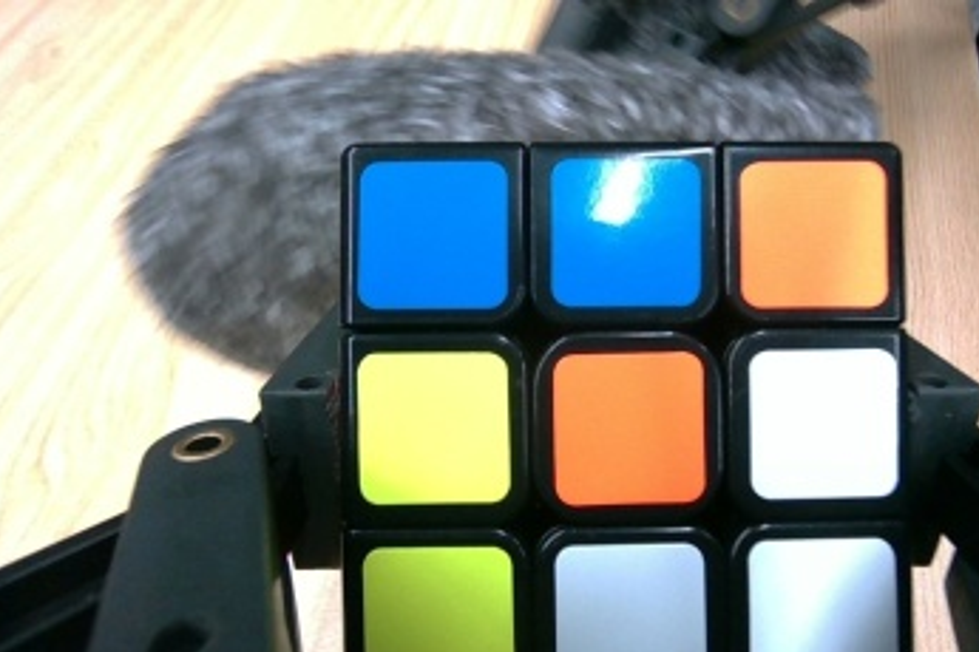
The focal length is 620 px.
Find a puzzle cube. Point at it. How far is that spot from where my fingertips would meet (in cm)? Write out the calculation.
Where the fingertips would meet: at (603, 375), depth ≈ 11.2 cm
Puzzle cube: at (622, 412), depth ≈ 7.0 cm
Forward = object depth − fingertip depth = 7.0 − 11.2 = -4.2 cm
Right of the fingertips ≈ -0.2 cm
Down from the fingertips ≈ 0.2 cm
Total distance = √(forward² + right² + down²) = √((-4.2)² + (-0.2)² + 0.2²) = 4.2 cm
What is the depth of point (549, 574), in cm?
7.0
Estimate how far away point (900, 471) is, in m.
0.069
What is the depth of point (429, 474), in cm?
7.1
